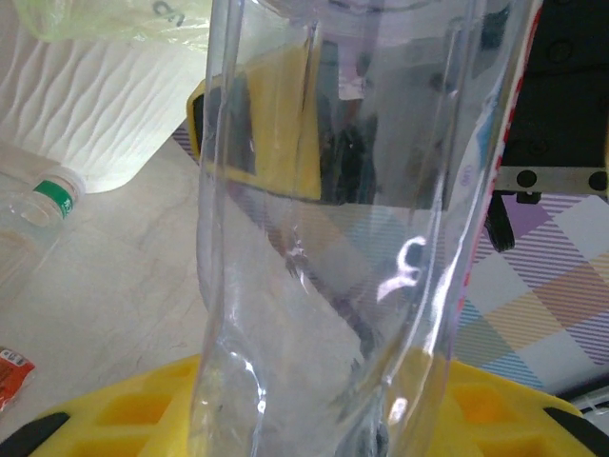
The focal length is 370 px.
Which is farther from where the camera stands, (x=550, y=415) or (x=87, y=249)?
(x=87, y=249)

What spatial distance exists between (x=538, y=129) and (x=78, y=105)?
333 millimetres

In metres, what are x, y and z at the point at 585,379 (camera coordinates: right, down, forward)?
(0.465, 0.243, 0.600)

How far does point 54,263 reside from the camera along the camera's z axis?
0.34 meters

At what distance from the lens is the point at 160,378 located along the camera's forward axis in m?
0.07

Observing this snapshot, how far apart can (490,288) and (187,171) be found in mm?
512

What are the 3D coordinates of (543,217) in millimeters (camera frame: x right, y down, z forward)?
(346, -17, 523)

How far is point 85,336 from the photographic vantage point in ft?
1.05

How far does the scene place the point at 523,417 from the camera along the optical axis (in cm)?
6.0

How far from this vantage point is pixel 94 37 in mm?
256

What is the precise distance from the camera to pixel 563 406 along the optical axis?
6.3 cm

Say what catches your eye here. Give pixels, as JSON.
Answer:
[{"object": "clear bottle", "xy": [324, 238]}]

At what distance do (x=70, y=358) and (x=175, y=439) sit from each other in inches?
11.97

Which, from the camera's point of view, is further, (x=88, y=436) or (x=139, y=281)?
(x=139, y=281)

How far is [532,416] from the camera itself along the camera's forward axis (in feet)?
0.20

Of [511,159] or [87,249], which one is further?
[87,249]

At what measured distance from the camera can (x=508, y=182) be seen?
132 millimetres

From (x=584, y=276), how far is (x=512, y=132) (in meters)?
0.55
